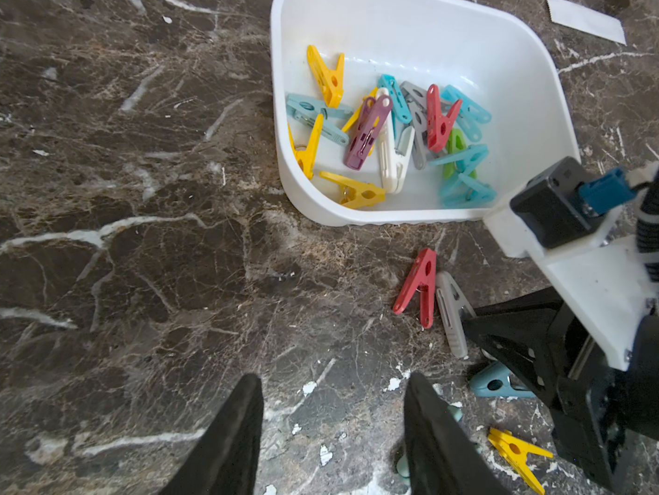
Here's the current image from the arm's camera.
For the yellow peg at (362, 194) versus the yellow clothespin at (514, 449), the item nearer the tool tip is the yellow peg.
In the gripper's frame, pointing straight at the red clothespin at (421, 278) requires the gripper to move down.
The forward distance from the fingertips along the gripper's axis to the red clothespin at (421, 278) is 131 millimetres.
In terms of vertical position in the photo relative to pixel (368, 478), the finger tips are further up.
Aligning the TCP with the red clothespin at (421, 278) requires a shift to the right.
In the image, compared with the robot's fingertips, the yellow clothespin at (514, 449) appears lower.
